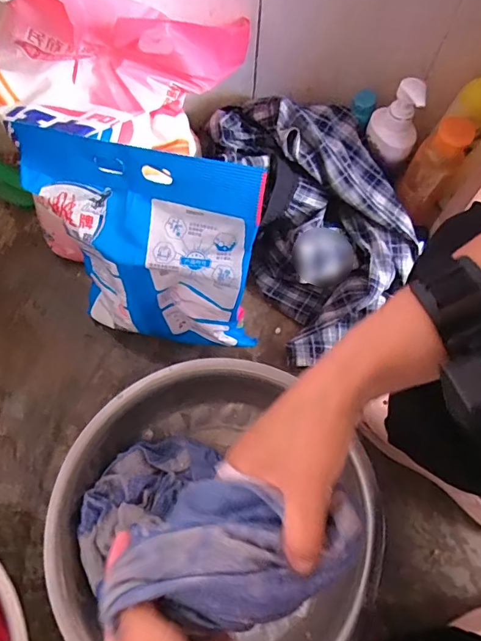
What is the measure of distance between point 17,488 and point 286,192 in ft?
1.773

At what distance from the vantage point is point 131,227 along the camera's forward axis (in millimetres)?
505

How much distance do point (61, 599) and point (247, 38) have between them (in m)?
0.712

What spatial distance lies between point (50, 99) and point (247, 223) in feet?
1.159

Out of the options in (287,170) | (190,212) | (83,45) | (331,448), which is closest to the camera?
(331,448)

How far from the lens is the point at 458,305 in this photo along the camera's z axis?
0.817ft

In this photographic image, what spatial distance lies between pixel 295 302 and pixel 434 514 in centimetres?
34.3

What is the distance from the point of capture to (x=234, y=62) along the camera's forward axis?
0.622 meters

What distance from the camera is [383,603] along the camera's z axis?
1.852 ft

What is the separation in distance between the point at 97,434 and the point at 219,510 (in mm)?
312

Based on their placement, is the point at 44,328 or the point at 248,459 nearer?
the point at 248,459

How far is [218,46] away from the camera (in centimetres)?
58.6

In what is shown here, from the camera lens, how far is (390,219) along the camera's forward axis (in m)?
0.660

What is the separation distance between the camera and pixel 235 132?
64.5 cm

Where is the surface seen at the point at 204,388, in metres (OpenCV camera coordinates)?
(-0.045, 0.085, 0.576)

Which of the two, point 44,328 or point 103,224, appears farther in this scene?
point 44,328

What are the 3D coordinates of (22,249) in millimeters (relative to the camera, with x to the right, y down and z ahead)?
(-342, -112, 730)

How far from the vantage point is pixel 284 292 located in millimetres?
713

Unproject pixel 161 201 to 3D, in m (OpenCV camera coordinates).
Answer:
(-0.084, -0.126, 0.492)

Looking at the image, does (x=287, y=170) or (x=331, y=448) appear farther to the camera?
(x=287, y=170)

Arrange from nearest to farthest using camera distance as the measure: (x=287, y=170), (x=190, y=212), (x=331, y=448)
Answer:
(x=331, y=448) → (x=190, y=212) → (x=287, y=170)

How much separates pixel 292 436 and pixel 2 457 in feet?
1.678

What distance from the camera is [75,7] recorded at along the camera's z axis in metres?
0.546
